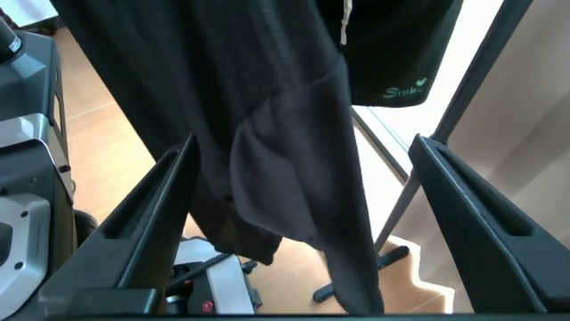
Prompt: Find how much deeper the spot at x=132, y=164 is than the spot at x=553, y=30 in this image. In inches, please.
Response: Approx. 38 inches.

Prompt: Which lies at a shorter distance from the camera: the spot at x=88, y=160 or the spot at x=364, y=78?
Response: The spot at x=364, y=78.

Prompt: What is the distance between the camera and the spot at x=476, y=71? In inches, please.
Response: Approx. 11 inches.

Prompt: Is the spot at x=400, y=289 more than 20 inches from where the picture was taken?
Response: Yes.

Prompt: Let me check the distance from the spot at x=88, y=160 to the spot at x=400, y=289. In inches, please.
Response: Approx. 59 inches.

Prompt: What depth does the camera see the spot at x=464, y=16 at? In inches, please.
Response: Approx. 19 inches.

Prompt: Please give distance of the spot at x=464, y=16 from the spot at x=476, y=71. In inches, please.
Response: Approx. 12 inches.

